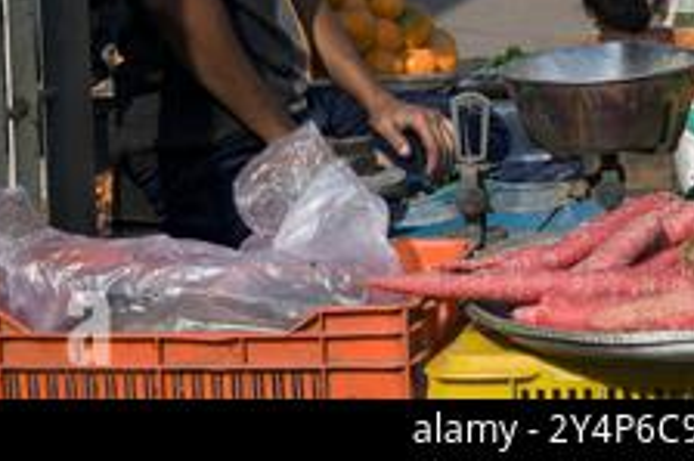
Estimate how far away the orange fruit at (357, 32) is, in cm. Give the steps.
Edges: (359, 9), (359, 51)
Actual span ≈ 12.8 cm
Apparent span = 51 - 9 = 42 px
Focal length ≈ 2420 px
Depth = focal length × actual span / apparent span = 2420 × 12.8 / 42 = 737.5 cm
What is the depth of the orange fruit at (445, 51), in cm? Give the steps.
Edges: (439, 28), (448, 73)
Actual span ≈ 14.8 cm
Apparent span = √((448 - 439)² + (73 - 28)²) = 46 px
Depth = focal length × actual span / apparent span = 2420 × 14.8 / 46 = 778.6 cm
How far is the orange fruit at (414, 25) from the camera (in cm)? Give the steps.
Edges: (413, 6), (413, 47)
Actual span ≈ 13.2 cm
Apparent span = 47 - 6 = 41 px
Depth = focal length × actual span / apparent span = 2420 × 13.2 / 41 = 779.1 cm
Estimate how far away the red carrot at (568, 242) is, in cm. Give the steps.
Edges: (482, 269), (676, 194)
Actual span ≈ 34.1 cm
Apparent span = √((676 - 482)² + (269 - 194)²) = 208 px
Depth = focal length × actual span / apparent span = 2420 × 34.1 / 208 = 396.7 cm
